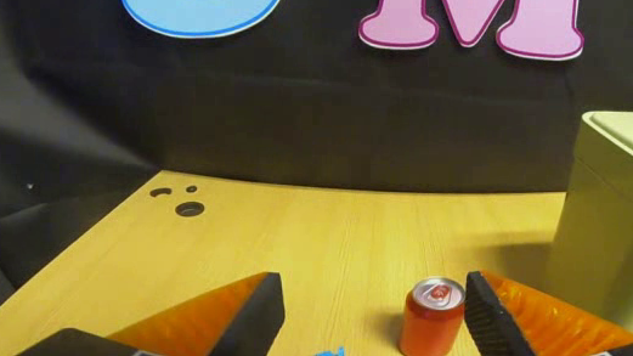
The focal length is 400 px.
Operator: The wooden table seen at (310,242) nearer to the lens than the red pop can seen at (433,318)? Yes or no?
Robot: no
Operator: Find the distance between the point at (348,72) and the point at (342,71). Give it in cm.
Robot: 1.0
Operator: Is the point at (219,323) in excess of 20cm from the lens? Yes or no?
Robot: no
